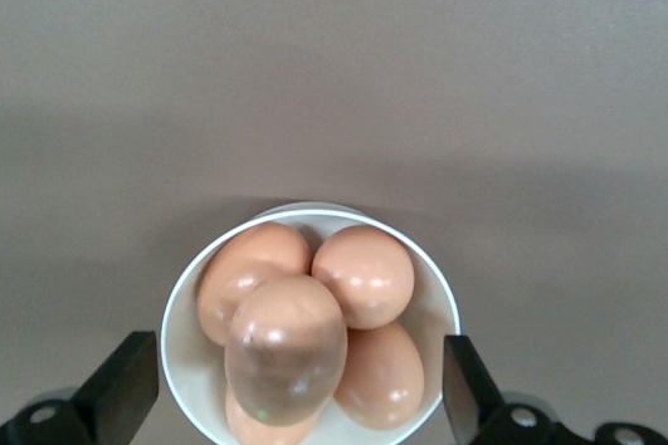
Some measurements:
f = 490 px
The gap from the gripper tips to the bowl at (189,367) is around 72 mm.
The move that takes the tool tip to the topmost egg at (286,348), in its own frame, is 6 mm to the left, 0 mm down and 2 mm back.
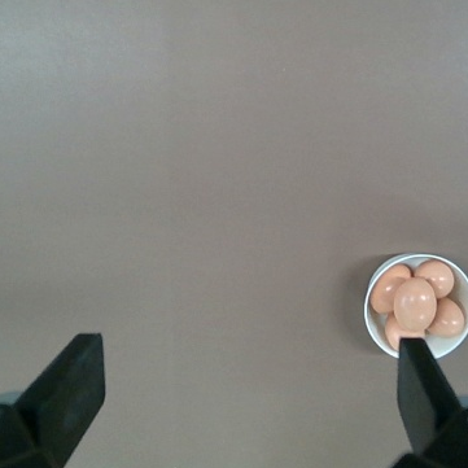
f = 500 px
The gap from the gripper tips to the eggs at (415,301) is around 383 mm.
